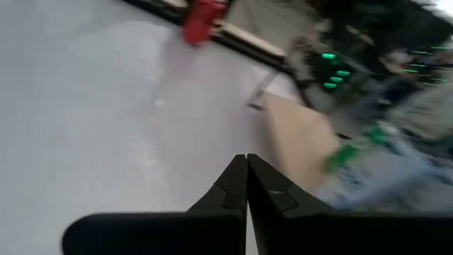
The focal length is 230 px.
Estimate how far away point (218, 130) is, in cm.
41.5
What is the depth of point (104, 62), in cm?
38.3
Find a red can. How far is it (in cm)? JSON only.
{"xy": [195, 32], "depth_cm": 53.7}
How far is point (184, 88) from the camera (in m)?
0.445
